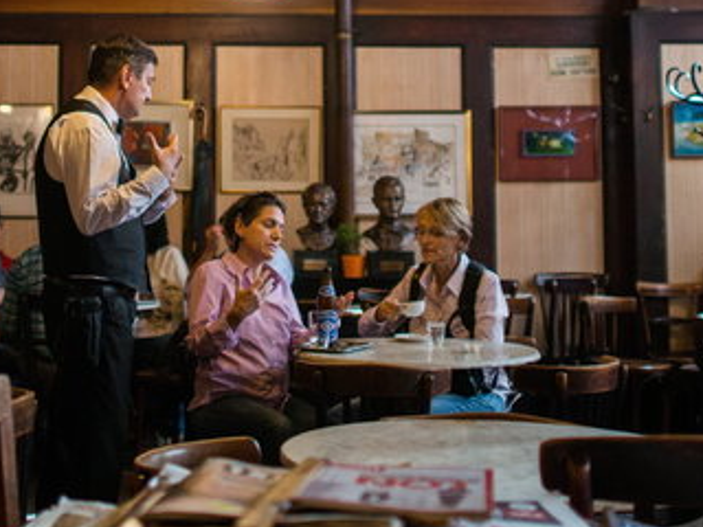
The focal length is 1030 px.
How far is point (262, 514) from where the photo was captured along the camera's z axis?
0.91 meters

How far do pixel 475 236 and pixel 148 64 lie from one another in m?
4.77

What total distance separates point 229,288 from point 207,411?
50 centimetres

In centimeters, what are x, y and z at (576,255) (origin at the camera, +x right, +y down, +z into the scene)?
(180, -6, 816)

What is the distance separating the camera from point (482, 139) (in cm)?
812

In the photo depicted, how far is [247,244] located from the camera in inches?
162

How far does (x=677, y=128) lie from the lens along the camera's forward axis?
7910mm

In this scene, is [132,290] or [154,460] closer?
[154,460]

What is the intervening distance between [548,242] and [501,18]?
71.9 inches

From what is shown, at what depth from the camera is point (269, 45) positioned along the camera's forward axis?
8.16 m

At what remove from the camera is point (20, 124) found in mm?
8054

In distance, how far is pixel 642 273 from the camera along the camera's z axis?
7910mm

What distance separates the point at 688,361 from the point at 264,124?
3.72 metres

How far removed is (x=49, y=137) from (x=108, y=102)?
263 mm

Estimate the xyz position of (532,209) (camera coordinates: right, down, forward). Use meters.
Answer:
(1.45, -0.43, 8.15)

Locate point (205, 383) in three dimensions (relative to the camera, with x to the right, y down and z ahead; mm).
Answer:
(-568, 468, 3997)

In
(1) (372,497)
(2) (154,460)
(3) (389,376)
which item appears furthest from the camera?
(3) (389,376)

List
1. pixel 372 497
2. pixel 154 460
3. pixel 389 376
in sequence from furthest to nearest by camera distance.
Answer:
pixel 389 376, pixel 154 460, pixel 372 497

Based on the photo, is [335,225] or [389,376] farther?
[335,225]

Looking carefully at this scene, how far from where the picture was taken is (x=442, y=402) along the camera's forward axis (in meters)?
3.87

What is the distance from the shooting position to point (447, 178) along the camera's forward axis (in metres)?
8.10

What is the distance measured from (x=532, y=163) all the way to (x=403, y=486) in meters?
7.32
